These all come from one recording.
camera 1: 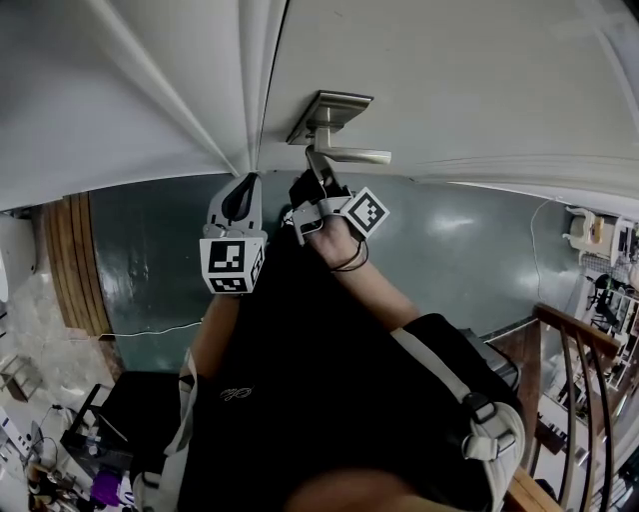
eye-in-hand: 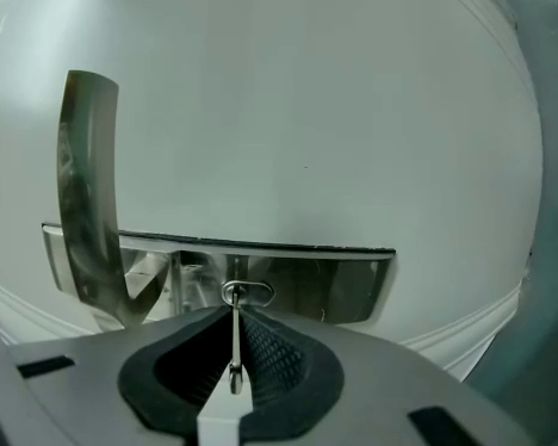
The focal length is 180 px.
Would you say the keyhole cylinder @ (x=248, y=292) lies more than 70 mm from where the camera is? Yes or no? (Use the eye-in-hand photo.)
yes

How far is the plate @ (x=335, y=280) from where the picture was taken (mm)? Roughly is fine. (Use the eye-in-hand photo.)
It's about 143 mm away.

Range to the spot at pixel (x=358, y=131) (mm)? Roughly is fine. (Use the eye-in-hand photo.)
I'd estimate 123 mm.

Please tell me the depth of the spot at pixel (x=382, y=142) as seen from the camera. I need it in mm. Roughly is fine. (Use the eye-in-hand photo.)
129 mm.

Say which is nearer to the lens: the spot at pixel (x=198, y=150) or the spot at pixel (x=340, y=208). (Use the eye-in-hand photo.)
Should be the spot at pixel (x=198, y=150).

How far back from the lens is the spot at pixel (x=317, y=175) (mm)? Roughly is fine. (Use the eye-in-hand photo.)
124 mm, roughly.

